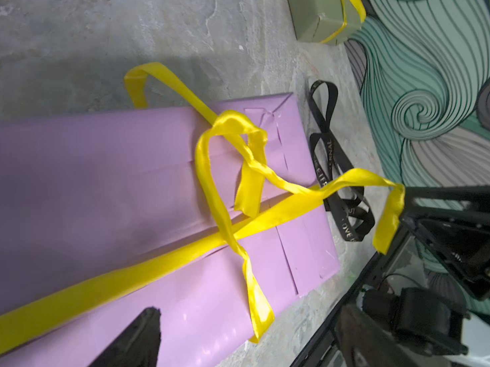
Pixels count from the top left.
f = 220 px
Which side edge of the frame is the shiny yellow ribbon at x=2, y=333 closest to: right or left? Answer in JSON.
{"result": "left"}

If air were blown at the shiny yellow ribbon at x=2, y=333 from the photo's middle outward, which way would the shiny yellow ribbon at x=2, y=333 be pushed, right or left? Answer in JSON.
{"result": "left"}

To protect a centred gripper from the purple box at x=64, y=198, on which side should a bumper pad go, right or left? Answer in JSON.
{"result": "left"}

